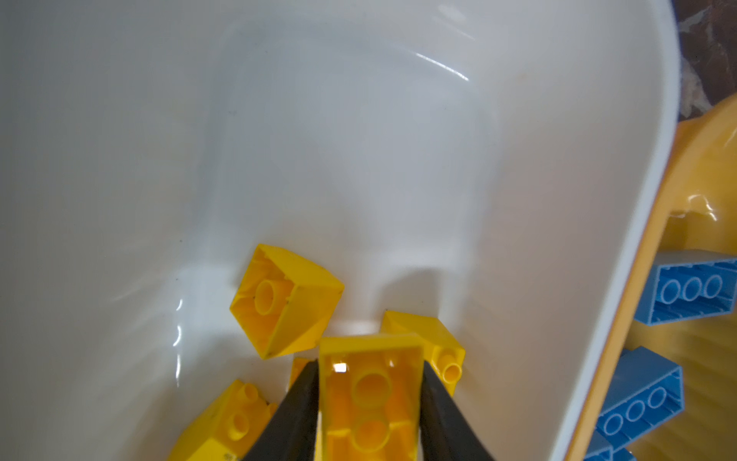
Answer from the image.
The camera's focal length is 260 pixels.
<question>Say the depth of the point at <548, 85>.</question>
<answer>9.6 centimetres</answer>
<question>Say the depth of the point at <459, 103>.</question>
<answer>12.3 centimetres</answer>
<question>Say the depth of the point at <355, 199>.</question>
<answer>12.5 centimetres</answer>
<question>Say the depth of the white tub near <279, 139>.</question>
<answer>11.4 centimetres</answer>
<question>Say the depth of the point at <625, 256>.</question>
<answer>7.9 centimetres</answer>
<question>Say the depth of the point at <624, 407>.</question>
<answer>15.0 centimetres</answer>
